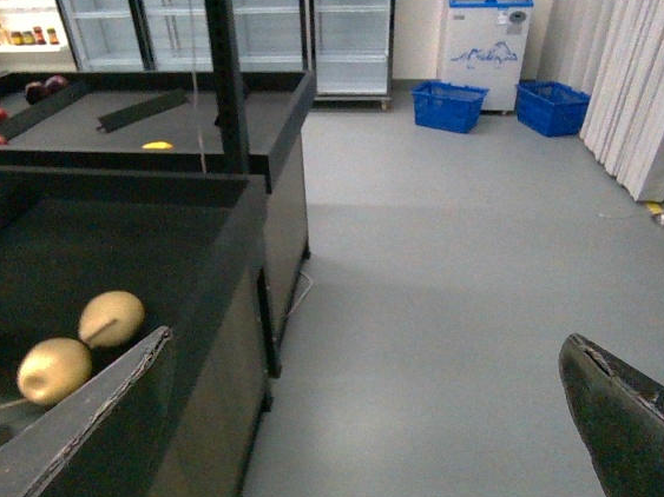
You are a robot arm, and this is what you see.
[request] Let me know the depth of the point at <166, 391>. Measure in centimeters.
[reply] Estimated at 9.5cm.
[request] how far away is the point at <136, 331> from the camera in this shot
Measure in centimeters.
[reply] Close to 70.3cm.
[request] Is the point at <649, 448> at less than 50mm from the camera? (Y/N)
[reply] N
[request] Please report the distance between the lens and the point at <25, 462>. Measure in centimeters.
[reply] 6.3cm.
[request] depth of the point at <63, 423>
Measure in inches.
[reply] The depth is 2.8in.
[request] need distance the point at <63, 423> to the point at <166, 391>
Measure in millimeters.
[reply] It comes to 26mm.
